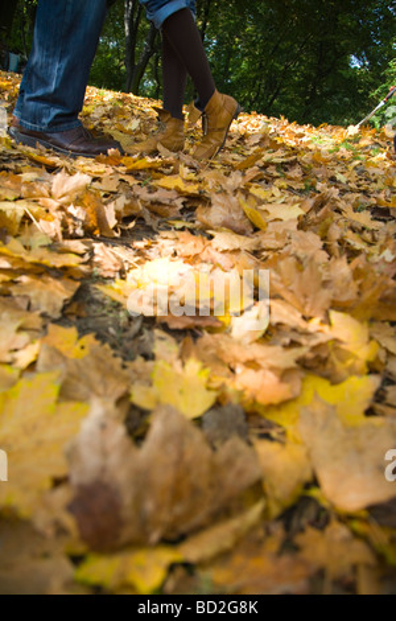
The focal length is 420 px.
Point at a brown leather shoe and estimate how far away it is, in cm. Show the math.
Position in the image: (65, 140)
Opposite edges: (8, 132), (122, 149)
Size in the image = √((122 − 8)² + (149 − 132)²) = 115 px
Actual size ≈ 26.5 cm
Distance from the camera = focal length × actual size / size in the image = 420 × 26.5 / 115 = 96.8 cm
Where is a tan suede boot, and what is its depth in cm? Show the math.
Position in the image: (217, 124)
Opposite edges: (203, 159), (227, 95)
Size in the image = √((227 − 203)² + (159 − 95)²) = 68 px
Actual size ≈ 18.2 cm
Distance from the camera = focal length × actual size / size in the image = 420 × 18.2 / 68 = 112.4 cm
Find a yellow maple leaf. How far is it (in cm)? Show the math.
Position in the image: (330, 394)
Opposite edges: (263, 415), (378, 387)
Size in the image = √((378 − 263)² + (415 − 387)²) = 118 px
Actual size ≈ 12.0 cm
Distance from the camera = focal length × actual size / size in the image = 420 × 12.0 / 118 = 42.7 cm
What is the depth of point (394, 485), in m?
0.359
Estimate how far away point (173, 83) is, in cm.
121.6
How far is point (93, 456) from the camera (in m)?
0.332
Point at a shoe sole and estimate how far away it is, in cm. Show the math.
Position in the image: (42, 143)
Opposite edges: (8, 134), (95, 156)
Size in the image = √((95 − 8)² + (156 − 134)²) = 90 px
Actual size ≈ 20.9 cm
Distance from the camera = focal length × actual size / size in the image = 420 × 20.9 / 90 = 97.5 cm
